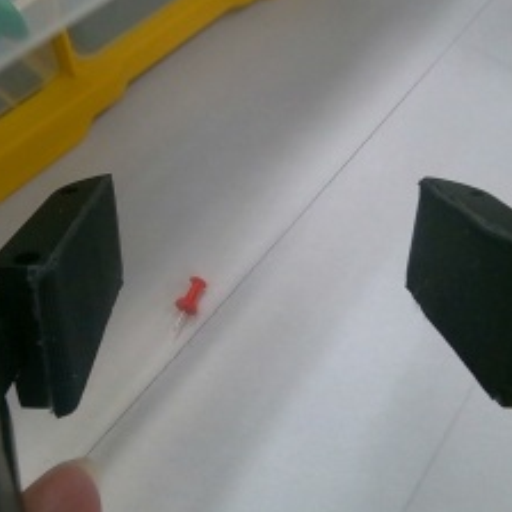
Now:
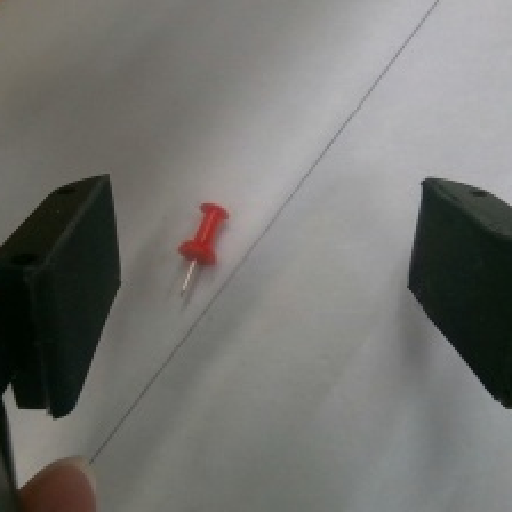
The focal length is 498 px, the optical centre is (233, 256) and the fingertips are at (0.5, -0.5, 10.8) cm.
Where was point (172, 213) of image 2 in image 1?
[170, 282]
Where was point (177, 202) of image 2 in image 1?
[174, 275]
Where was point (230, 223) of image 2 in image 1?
[207, 289]
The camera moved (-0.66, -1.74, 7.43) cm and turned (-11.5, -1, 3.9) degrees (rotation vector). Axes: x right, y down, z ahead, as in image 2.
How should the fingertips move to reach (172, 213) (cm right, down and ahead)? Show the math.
In image 1: (170, 282)
Lens distortion: small
With the camera's turn undone = (170, 282) rotated by (11.5, 1, -3.9) degrees = (177, 186)
Parallax in y = 186 − 213 = -27 px
Pixels from centre = 186 − 256 = -70 px
Depth = (focal length × move down − pixels from centre × move ahead) / parallax = (498 × (-1.74) − (-70) × 7.43) / (-27) = (-866.52 − (-520.1)) / (-27) = -346.42 / (-27) = 12.8 cm
Right of the camera = (x − centre x) × depth / focal length = (172 − 233) × 12.8 / 498 = -1.6 cm
Down from the camera = (y − centre y) × depth / focal length = (213 − 256) × 12.8 / 498 = -1.1 cm
Offset = (right, down, depth) − fingertips = (-1.6, -1.1, 12.8) − (0.5, -0.5, 10.8) = (-2.1, -0.6, 2.0) cm
If I closed now, would that point be between the fingertips? no
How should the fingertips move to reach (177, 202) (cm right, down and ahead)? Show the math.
In image 1: (174, 275)
Lens distortion: small
With the camera's turn undone = (174, 275) rotated by (11.5, 1, -3.9) degrees = (180, 178)
Parallax in y = 178 − 202 = -24 px
Pixels from centre = 178 − 256 = -78 px
Depth = (focal length × move down − pixels from centre × move ahead) / parallax = (498 × (-1.74) − (-78) × 7.43) / (-24) = (-866.52 − (-579.54)) / (-24) = -286.98 / (-24) = 12.0 cm
Right of the camera = (x − centre x) × depth / focal length = (177 − 233) × 12.0 / 498 = -1.3 cm
Down from the camera = (y − centre y) × depth / focal length = (202 − 256) × 12.0 / 498 = -1.3 cm
Offset = (right, down, depth) − fingertips = (-1.3, -1.3, 12.0) − (0.5, -0.5, 10.8) = (-1.8, -0.8, 1.2) cm
If I closed now, would that point be between the fingertips? maybe
